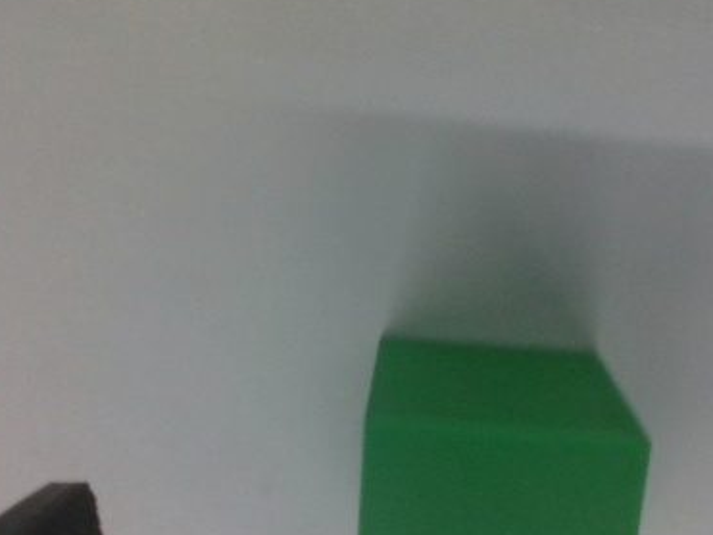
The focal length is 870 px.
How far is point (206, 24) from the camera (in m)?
0.178
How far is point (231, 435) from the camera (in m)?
0.199
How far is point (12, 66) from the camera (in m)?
0.180
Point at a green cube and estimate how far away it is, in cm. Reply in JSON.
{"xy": [506, 443], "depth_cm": 14.8}
